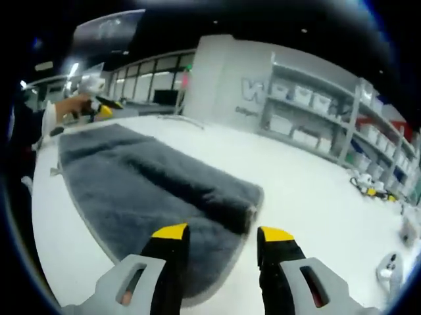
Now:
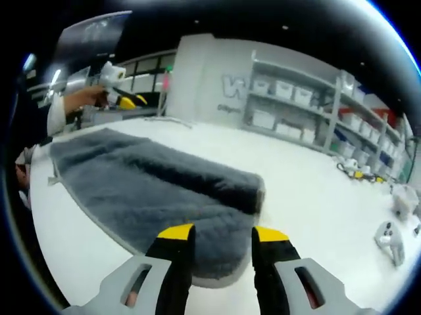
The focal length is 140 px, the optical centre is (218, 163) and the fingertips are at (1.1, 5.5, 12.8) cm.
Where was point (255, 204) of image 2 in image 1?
[244, 222]
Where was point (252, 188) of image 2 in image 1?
[242, 205]
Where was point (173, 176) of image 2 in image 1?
[164, 181]
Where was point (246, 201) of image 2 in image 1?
[234, 218]
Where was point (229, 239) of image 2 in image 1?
[207, 258]
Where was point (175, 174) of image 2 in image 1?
[165, 179]
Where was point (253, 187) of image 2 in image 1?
[244, 204]
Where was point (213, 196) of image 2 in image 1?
[200, 208]
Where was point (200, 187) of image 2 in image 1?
[189, 196]
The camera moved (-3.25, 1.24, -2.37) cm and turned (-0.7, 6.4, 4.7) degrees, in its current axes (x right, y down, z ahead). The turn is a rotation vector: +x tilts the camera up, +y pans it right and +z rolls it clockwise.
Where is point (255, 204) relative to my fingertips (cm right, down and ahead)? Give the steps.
Same point in image 1: (244, 222)
Lens distortion: small
Corrected for the turn = (244, 222) rotated by (0.7, -6.4, -4.7) degrees = (233, 217)
Disparity in x = 233 - 255 = -22 px
Pixels from centre = 233 - 218 = 15 px
Depth = (focal length * move right - pixels from centre * move ahead) / disparity = (140 * (-3.25) - 15 * (-2.37)) / (-22) = (-455 - (-35.55)) / (-22) = -419.45 / (-22) = 19.1 cm
Right of the camera: about 5.2 cm
Down from the camera: about 5.9 cm
From the fingertips = (right, down, depth) - fingertips = (5.2, 5.9, 19.1) - (1.1, 5.5, 12.8) = (4.1, 0.4, 6.3) cm
Would the fingertips close on that exact spot? no
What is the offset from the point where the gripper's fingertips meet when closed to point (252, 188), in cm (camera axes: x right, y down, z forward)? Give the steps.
Same point in image 1: (242, 205)
Lens distortion: small
Corrected for the turn = (242, 205) rotated by (0.7, -6.4, -4.7) degrees = (229, 201)
Disparity in x = 229 - 252 = -23 px
Pixels from centre = 229 - 218 = 11 px
Depth = (focal length * move right - pixels from centre * move ahead) / disparity = (140 * (-3.25) - 11 * (-2.37)) / (-23) = (-455 - (-26.07)) / (-23) = -428.93 / (-23) = 18.6 cm
Right of the camera: about 4.6 cm
Down from the camera: about 3.5 cm
From the fingertips = (right, down, depth) - fingertips = (4.6, 3.5, 18.6) - (1.1, 5.5, 12.8) = (3.5, -2.0, 5.8) cm
Would the fingertips close on that exact spot? no
